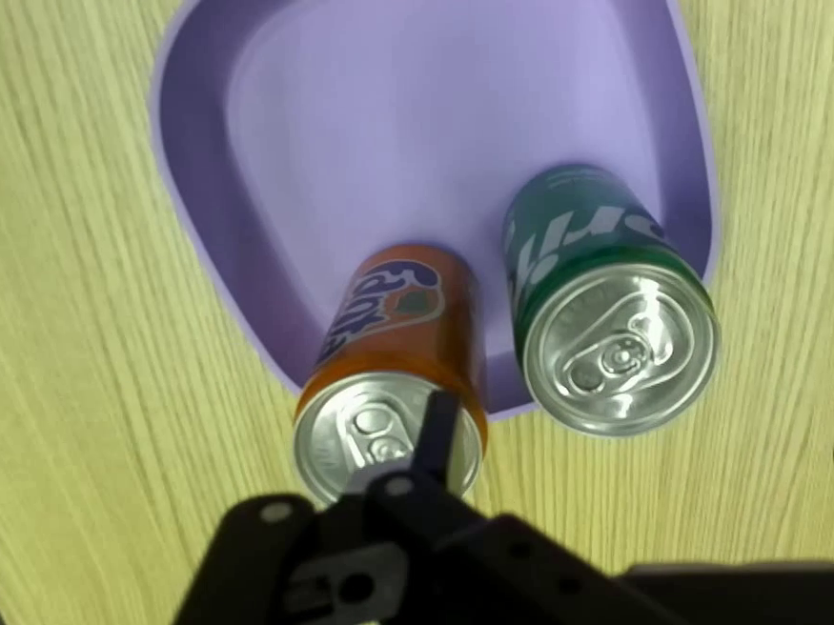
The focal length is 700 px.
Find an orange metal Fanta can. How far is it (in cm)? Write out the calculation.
Location: (401, 341)
Endpoints: (309, 377), (482, 368)
Apparent size = √((482 - 309)² + (377 - 368)²) = 173 px
Real size ≈ 5.1 cm
Distance from the camera = focal length × real size / apparent size = 700 × 5.1 / 173 = 20.6 cm
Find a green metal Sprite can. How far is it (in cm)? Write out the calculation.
Location: (617, 339)
Endpoints: (513, 328), (690, 269)
Apparent size = √((690 - 513)² + (328 - 269)²) = 187 px
Real size ≈ 4.9 cm
Distance from the camera = focal length × real size / apparent size = 700 × 4.9 / 187 = 18.3 cm
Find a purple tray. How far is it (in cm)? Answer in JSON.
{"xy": [363, 117], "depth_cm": 26.0}
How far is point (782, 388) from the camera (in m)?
0.322
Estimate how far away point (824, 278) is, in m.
0.300
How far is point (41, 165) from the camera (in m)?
0.266
